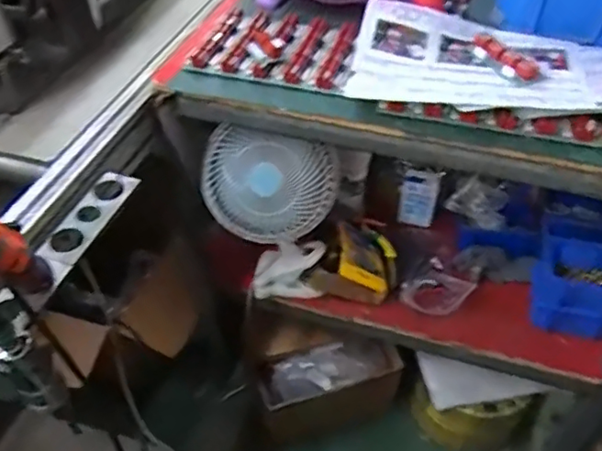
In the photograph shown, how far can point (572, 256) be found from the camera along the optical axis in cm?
98.4

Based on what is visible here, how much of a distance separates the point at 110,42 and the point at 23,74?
14.9 cm

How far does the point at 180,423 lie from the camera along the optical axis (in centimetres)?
132.2

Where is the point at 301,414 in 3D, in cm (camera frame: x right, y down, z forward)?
(0.1, 37.1, 115.2)

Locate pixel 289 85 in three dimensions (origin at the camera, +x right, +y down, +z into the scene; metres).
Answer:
(-0.016, -0.195, 0.819)

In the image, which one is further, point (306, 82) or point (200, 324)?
point (200, 324)

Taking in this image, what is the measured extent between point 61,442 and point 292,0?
0.901m

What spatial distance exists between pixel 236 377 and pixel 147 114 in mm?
625

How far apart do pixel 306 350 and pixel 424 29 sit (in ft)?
2.126

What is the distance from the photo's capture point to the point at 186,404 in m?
1.308

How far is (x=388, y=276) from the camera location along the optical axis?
1.058m

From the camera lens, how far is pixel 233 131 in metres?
0.904

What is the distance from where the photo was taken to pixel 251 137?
2.950 ft

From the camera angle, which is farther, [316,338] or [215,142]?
[316,338]

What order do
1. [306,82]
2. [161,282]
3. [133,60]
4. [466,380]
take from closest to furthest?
[306,82] → [133,60] → [466,380] → [161,282]

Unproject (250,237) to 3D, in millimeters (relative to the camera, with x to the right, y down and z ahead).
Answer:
(-83, 21, 983)

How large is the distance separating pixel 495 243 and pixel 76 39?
80.1cm

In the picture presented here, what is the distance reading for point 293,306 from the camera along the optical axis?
1.073m

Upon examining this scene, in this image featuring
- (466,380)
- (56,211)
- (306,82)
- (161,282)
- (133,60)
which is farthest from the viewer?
(161,282)

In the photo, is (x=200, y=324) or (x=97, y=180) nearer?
(x=97, y=180)

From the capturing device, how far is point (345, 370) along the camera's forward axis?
1.182 metres

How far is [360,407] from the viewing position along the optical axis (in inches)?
46.76

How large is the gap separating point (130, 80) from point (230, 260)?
1.448 feet
